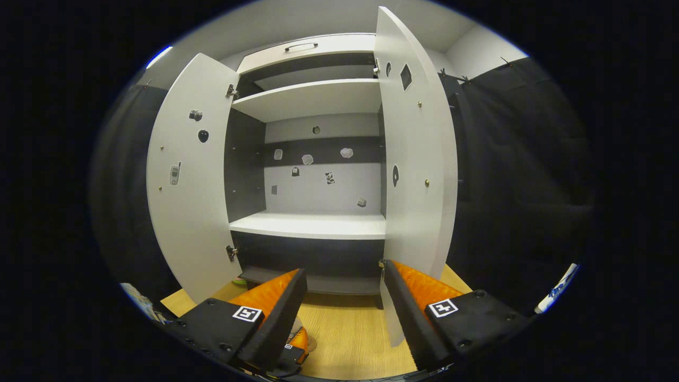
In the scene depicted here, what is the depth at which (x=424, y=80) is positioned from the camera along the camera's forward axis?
0.446 feet

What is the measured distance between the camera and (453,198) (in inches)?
5.42

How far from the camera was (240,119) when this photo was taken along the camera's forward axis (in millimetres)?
521

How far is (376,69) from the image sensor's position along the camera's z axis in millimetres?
379

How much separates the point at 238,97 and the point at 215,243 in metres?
0.584

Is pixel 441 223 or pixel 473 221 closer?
pixel 441 223

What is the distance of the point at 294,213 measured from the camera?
77.1 centimetres

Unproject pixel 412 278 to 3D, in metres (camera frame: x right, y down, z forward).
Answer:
(0.056, 0.075, 0.106)

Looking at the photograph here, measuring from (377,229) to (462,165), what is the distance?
831 mm

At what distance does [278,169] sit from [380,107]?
1.886 feet

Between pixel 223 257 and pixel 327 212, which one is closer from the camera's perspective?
pixel 223 257

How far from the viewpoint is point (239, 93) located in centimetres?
45.6

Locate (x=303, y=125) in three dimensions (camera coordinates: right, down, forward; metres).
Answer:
(-0.178, -0.365, 0.772)

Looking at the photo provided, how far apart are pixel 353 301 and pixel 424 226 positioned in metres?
0.609

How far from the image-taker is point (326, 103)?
56.4 centimetres

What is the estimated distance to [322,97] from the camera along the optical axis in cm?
49.9

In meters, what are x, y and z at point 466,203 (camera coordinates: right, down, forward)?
(0.813, 0.085, 0.868)

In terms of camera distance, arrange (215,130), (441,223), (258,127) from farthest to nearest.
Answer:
(258,127) > (215,130) > (441,223)

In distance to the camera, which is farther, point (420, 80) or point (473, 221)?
point (473, 221)

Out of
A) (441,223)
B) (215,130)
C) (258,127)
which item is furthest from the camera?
(258,127)

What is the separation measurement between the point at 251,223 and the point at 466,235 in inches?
48.03

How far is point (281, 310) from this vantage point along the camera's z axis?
74 millimetres

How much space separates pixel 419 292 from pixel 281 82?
836mm
